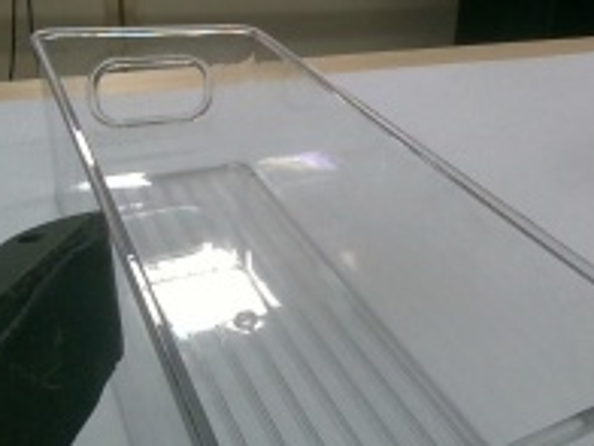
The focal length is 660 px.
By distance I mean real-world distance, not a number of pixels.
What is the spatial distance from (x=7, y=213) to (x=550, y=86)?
0.402 meters

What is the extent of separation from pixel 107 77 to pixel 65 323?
0.241m

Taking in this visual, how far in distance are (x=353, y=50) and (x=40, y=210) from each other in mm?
1647

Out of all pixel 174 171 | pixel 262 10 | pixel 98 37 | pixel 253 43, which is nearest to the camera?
pixel 98 37

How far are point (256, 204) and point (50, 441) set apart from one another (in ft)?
0.783

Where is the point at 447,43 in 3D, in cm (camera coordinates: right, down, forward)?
(47.7, -56.9, 202.8)

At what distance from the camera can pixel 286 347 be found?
235 millimetres

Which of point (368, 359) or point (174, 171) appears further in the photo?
point (174, 171)

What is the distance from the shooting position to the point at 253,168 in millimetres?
337

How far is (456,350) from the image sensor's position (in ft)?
0.674

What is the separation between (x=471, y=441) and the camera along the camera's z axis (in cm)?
19.9

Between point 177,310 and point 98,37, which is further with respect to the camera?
point 98,37

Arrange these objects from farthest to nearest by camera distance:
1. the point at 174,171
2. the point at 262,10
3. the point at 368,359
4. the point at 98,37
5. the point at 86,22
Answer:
1. the point at 262,10
2. the point at 86,22
3. the point at 174,171
4. the point at 98,37
5. the point at 368,359

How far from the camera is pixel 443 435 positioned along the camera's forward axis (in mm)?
203

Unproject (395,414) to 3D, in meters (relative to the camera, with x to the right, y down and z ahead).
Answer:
(0.032, 0.061, 0.210)

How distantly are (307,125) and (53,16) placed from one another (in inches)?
51.39

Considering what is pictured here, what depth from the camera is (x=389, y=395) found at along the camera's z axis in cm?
21.6

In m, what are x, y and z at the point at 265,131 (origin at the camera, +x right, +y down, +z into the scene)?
(-0.015, -0.044, 0.319)

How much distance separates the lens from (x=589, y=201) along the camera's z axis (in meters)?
0.342

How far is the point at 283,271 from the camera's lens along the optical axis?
27.3 centimetres

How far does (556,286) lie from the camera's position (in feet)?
0.519

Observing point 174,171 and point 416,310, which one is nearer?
point 416,310

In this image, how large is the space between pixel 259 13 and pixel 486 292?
61.98 inches
